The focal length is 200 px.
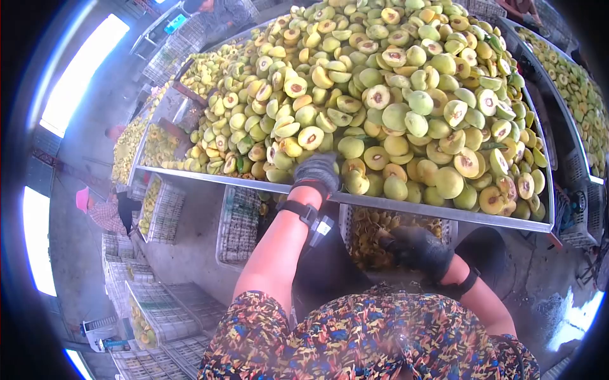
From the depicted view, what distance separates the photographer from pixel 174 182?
3.865 ft

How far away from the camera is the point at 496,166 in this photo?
0.935 ft

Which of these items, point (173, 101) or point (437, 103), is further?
point (173, 101)

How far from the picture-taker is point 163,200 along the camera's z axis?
108.5 cm

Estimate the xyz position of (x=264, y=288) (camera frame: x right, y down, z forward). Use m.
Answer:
(-0.093, 0.149, 0.278)

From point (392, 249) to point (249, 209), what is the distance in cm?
75.7

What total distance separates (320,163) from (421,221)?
0.423m

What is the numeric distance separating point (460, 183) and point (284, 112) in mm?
448

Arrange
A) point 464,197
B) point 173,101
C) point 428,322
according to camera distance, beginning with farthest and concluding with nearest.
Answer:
1. point 173,101
2. point 464,197
3. point 428,322

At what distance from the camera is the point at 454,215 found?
0.335 metres

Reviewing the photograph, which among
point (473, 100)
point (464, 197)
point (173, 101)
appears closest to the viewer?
point (473, 100)

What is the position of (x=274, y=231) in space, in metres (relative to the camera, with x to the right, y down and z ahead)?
(-0.085, 0.062, 0.334)

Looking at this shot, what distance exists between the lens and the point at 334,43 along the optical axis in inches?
18.03

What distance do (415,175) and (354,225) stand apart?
29.7cm

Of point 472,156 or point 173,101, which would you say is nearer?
point 472,156

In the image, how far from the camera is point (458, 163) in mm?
318

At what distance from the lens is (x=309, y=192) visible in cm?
36.4

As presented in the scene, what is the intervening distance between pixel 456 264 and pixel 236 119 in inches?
26.48

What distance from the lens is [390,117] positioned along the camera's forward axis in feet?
1.195

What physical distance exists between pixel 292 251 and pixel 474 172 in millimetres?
389

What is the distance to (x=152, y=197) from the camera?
110.1cm

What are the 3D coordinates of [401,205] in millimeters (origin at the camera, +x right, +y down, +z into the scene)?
(162, 19, 377)
